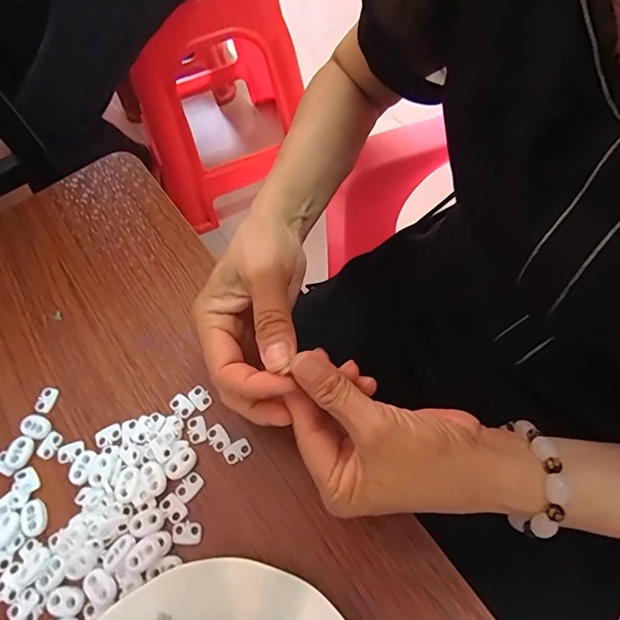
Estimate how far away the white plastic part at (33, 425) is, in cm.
31.3
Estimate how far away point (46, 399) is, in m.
0.323
